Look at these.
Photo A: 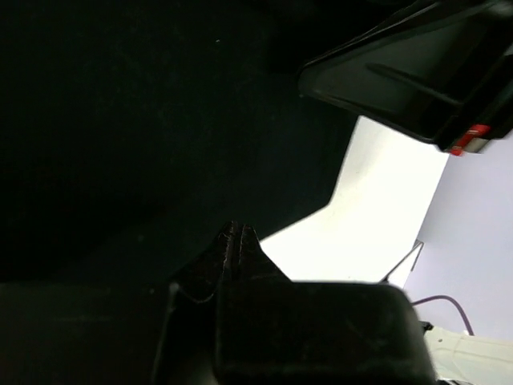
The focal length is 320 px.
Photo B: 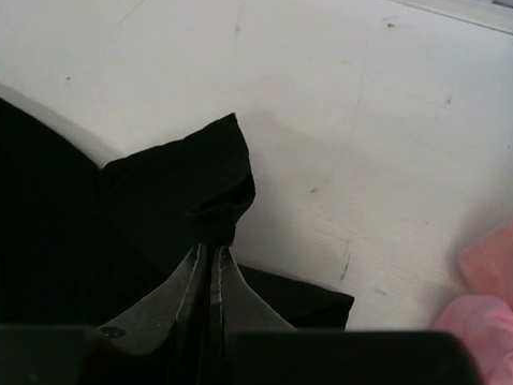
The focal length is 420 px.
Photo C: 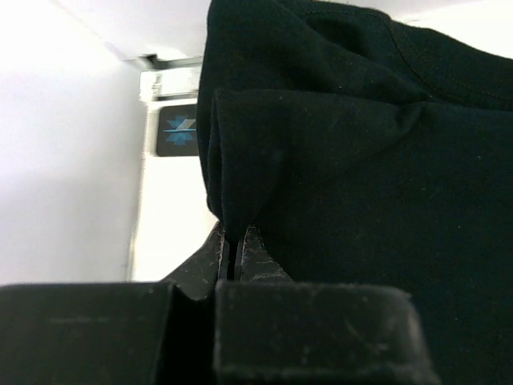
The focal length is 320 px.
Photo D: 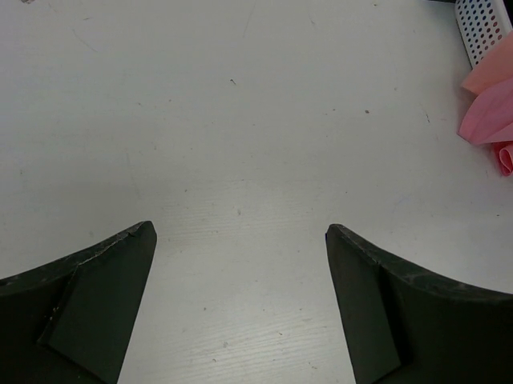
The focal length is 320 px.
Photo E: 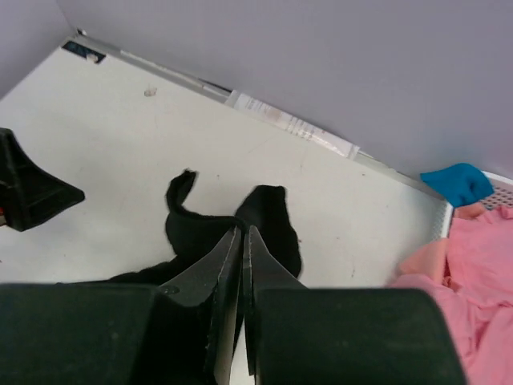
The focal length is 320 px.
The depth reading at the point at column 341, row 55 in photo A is 0.15 meters.
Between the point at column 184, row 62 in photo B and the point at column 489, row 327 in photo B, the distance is 0.32 meters.
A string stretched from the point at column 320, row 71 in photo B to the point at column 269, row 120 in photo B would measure 0.06 meters.
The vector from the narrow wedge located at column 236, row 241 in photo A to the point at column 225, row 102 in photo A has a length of 0.08 meters.
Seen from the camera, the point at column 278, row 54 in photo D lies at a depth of 0.45 meters.
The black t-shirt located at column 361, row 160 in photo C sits 0.14 meters from the camera.
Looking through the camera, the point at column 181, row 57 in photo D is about 0.41 meters away.
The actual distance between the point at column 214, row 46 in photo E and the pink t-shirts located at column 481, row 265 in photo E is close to 0.65 meters.
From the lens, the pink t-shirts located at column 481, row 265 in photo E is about 0.52 meters away.
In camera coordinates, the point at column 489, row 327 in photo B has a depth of 0.24 meters.
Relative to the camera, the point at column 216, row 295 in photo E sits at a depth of 0.07 meters.
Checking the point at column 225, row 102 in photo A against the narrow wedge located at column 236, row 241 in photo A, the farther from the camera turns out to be the point at column 225, row 102 in photo A.
